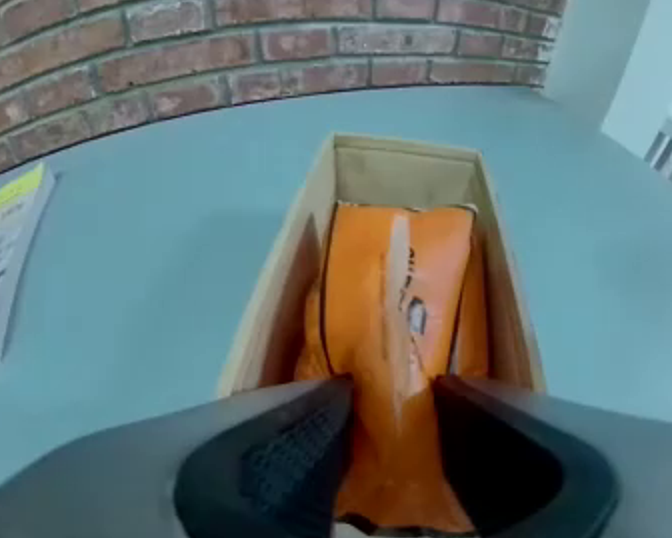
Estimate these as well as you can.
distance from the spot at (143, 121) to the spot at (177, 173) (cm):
18.1
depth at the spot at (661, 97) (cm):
42.7
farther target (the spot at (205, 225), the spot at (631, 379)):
spot at (205, 225)
